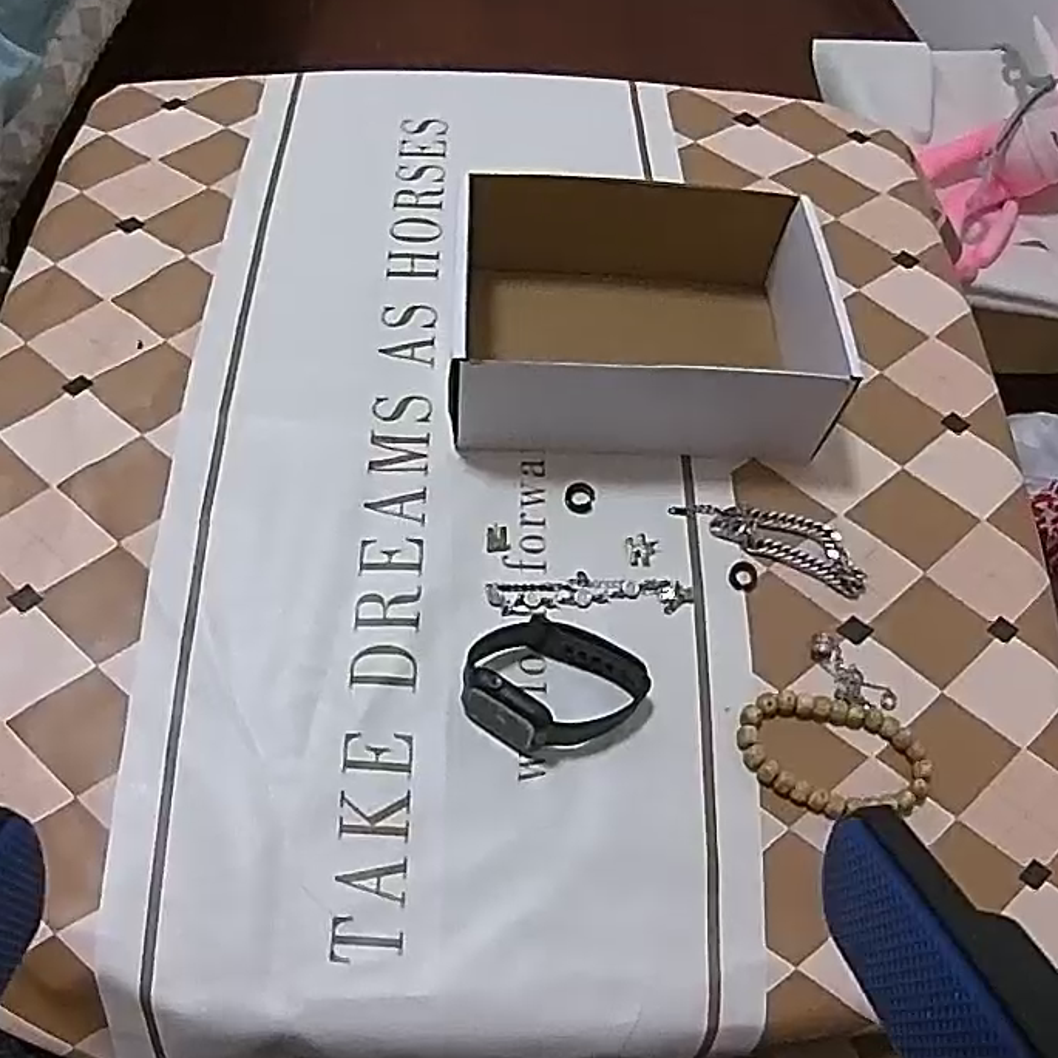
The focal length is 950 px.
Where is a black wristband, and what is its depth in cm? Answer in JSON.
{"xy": [501, 709], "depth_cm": 36.3}
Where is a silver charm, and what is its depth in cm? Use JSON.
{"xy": [776, 535], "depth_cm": 42.7}
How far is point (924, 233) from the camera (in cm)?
52.0
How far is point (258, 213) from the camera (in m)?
0.525
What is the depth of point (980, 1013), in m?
0.070
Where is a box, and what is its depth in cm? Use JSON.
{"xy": [630, 318], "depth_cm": 48.2}
